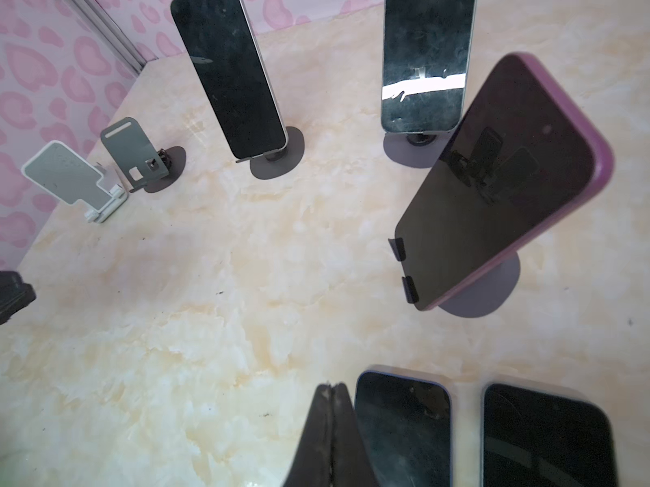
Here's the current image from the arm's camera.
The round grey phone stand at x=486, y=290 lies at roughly 226 mm from the camera.
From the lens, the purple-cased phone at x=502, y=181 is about 124 mm away.
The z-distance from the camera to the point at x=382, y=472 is 195 mm.
